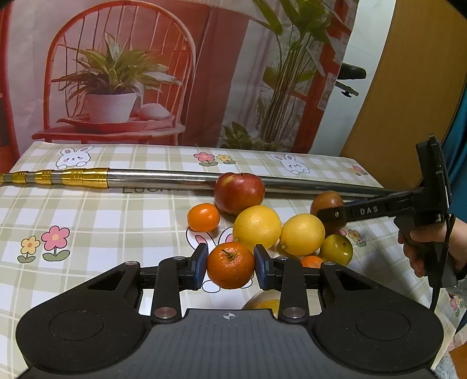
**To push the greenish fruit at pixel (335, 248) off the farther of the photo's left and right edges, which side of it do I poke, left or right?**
right

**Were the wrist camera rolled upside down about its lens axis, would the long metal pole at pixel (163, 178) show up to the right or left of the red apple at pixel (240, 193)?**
right

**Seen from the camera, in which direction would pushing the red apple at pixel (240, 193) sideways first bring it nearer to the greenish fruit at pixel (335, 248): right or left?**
right

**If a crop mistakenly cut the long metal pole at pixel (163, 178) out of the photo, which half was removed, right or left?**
left

